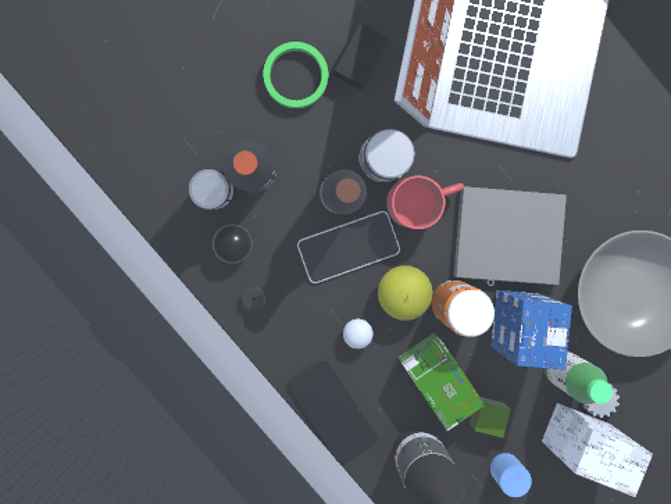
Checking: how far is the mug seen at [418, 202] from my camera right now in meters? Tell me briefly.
Its depth is about 1.30 m.
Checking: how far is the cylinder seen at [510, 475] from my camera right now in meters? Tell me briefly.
Its depth is about 1.27 m.
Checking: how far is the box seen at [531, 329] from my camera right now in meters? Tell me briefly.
Its depth is about 1.16 m.
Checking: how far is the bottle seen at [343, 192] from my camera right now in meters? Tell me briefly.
Its depth is about 1.07 m.
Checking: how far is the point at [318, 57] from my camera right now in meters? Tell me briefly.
Its depth is about 1.27 m.
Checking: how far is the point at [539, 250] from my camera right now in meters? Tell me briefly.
Its depth is about 1.29 m.
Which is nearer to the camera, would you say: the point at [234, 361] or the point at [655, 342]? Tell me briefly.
The point at [655, 342] is in front.
